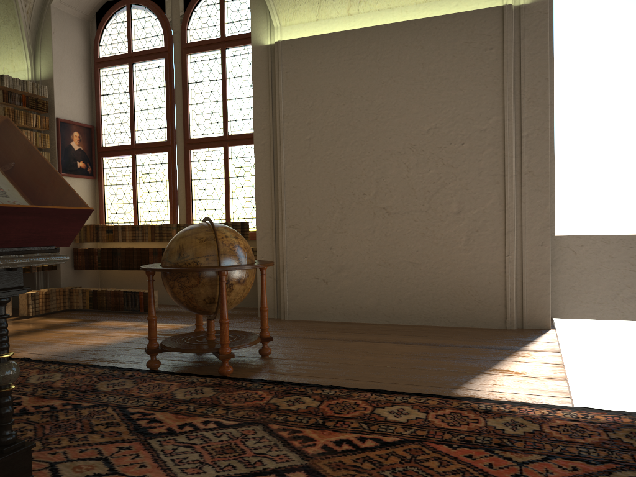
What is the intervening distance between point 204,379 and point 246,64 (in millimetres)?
6074

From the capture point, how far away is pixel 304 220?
7.81 meters

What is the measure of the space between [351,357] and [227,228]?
179 centimetres

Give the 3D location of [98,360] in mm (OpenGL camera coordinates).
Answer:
(-2250, -1138, -5642)

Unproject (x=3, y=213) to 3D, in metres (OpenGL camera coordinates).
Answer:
(-1.41, 0.16, -2.47)

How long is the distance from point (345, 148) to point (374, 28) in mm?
1607

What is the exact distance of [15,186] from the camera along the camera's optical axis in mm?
2631

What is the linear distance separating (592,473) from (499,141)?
4808mm

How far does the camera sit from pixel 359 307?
7561mm

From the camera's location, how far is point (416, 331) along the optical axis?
6852 mm

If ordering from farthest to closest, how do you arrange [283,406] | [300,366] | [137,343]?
[137,343] → [300,366] → [283,406]

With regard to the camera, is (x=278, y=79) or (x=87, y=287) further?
(x=87, y=287)

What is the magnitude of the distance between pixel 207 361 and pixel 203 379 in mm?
779

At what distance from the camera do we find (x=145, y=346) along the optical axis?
6.33m

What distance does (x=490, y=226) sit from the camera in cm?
690

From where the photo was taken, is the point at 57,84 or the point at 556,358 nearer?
the point at 556,358

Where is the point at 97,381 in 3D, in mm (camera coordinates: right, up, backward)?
(-1896, -1130, -4729)

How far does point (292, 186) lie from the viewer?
7851 mm

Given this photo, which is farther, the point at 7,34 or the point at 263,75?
the point at 7,34

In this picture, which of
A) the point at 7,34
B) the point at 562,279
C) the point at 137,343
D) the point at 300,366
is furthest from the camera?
the point at 7,34

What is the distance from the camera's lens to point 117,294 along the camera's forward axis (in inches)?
353

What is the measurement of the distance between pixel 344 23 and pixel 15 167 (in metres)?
5.73

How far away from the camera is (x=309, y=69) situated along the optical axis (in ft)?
25.2
